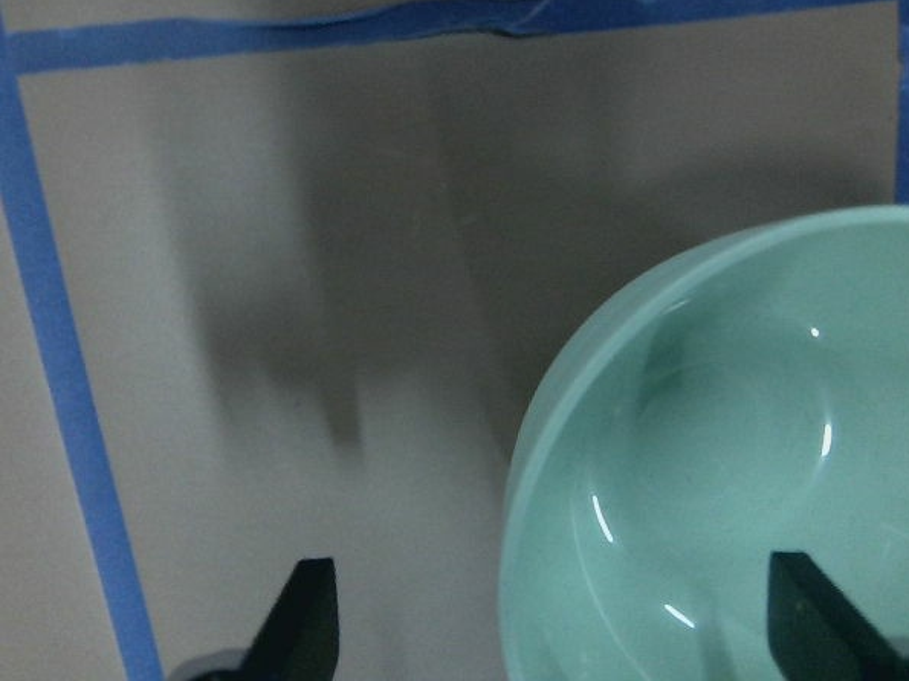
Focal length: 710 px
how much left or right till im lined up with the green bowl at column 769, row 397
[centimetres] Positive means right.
6.6
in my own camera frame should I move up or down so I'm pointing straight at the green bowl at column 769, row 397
up
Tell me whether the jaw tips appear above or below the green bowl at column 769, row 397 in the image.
below
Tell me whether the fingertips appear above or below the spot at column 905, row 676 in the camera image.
above
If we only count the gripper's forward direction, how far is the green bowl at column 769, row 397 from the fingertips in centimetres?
4.6
